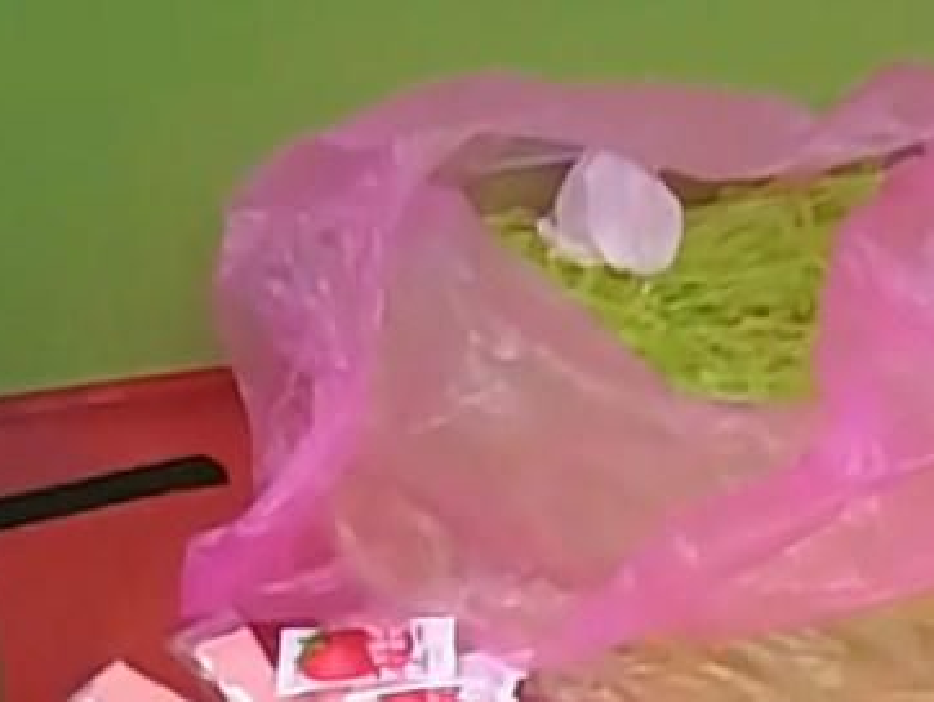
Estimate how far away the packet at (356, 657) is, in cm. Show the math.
Endpoints: (276, 663), (457, 649)
Actual span ≈ 5.8 cm
Span in the image = √((457 - 276)² + (663 - 649)²) = 182 px
Focal length ≈ 1640 px
Depth = focal length × actual span / span in the image = 1640 × 5.8 / 182 = 52.3 cm
